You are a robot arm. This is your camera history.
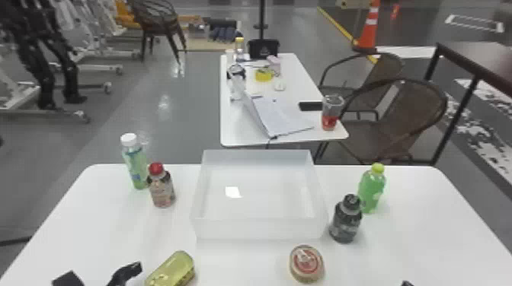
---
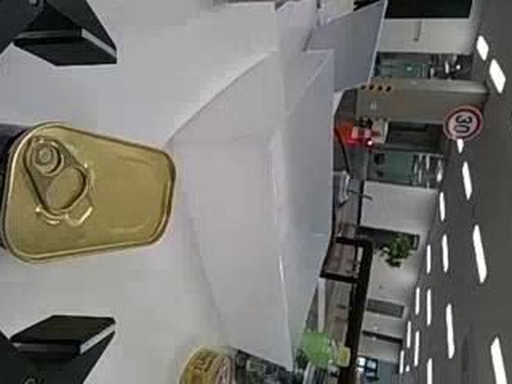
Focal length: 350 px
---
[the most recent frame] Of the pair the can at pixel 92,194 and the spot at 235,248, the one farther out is the spot at 235,248.
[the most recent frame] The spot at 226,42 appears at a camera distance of 359 mm.
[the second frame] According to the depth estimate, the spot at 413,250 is 8335 mm from the camera.
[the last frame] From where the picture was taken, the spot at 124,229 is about 187 mm away.
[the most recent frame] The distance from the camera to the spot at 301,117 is 512 mm.
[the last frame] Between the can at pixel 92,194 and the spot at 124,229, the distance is 30 mm.
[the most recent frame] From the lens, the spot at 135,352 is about 284 mm away.
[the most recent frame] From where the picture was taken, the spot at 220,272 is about 370 mm away.
